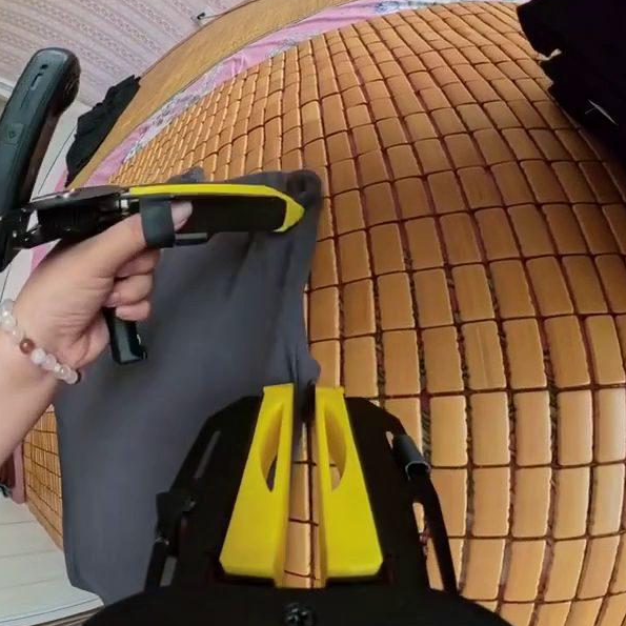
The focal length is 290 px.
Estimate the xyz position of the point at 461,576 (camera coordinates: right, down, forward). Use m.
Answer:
(0.089, 0.142, 0.110)

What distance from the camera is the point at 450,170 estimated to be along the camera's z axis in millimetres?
206

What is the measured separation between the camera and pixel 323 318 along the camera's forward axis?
0.21m

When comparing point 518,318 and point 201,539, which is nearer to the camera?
point 201,539

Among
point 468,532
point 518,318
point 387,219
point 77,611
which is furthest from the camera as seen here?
point 77,611

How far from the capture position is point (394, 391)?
0.17 m

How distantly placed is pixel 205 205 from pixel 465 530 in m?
0.24

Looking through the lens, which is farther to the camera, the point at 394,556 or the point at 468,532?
the point at 468,532

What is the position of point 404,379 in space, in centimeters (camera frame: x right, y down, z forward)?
(5.5, 3.8, 16.9)

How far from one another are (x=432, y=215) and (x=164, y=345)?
25.1cm

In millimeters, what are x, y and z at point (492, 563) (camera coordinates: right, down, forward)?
(106, 131, 106)

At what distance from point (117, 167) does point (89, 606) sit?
2122 millimetres

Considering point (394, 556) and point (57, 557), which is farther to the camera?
point (57, 557)

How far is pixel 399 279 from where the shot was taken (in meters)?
0.19

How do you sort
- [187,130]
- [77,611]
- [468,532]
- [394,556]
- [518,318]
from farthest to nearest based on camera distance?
1. [77,611]
2. [187,130]
3. [518,318]
4. [468,532]
5. [394,556]

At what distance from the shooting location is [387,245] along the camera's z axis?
0.676ft

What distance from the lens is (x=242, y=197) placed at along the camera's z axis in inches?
6.95

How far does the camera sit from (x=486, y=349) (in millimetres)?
154

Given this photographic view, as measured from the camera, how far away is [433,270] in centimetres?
18.5

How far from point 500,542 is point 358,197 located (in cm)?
25.4

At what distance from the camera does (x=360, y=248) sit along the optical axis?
215 mm
